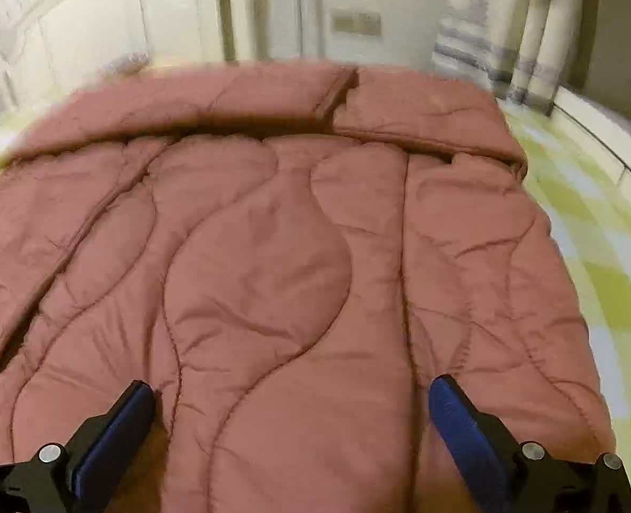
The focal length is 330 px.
Looking at this photo, is the point at (367,33) or the point at (431,345) farther from where the picture was taken? the point at (367,33)
Which is closest to the camera between the point at (115,211) and the point at (560,390)? the point at (560,390)
Work out how far the point at (212,147) is from the camera's viewpoint. Give it in cm. 22.7 centimeters
Between the point at (247,400) and the point at (41,262), which is nearer the lens? the point at (247,400)
